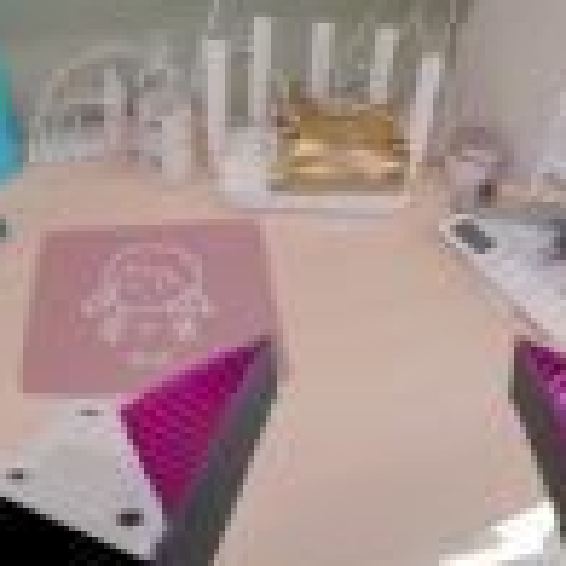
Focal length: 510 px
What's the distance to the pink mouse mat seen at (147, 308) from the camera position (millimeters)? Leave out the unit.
491

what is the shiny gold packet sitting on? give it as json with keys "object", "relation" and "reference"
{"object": "gold packet", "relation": "on", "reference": "white router"}

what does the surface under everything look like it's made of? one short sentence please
it looks like pale wood or a wood-look laminate.

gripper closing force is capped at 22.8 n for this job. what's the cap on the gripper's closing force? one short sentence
the closing force is capped at 22.8 n.

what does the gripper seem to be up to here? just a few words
hovering open, maybe tidying up

